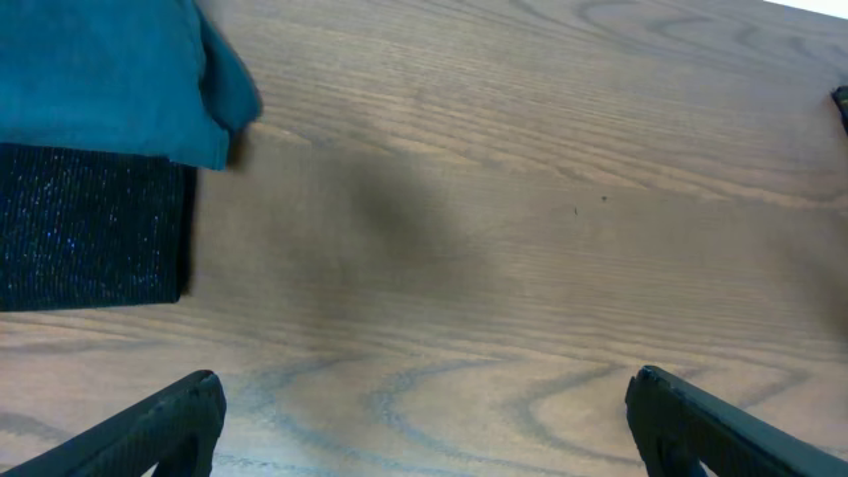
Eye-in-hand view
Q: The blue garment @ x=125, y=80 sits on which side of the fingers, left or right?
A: left
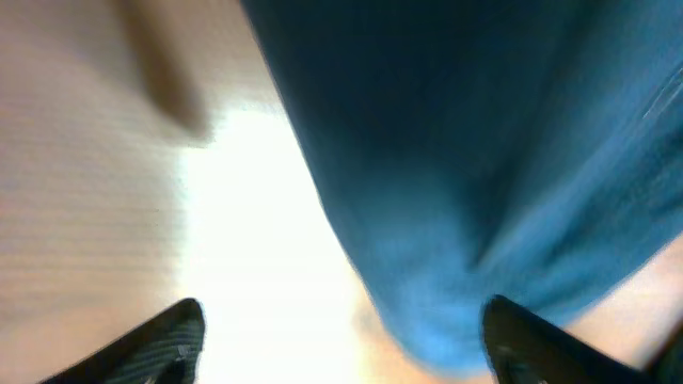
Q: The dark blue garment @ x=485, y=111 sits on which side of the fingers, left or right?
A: right
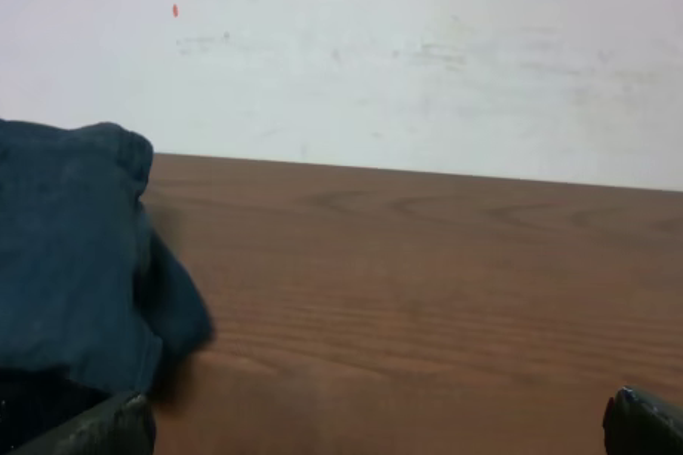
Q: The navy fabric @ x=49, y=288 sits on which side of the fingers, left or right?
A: left
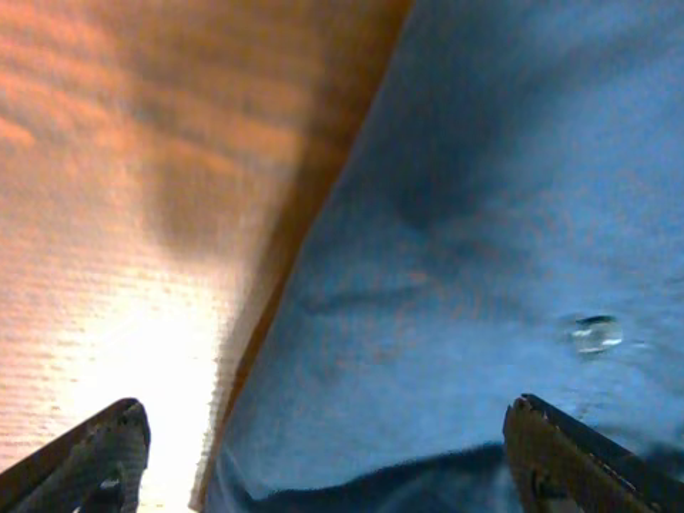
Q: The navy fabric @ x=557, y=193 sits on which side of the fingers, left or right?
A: right
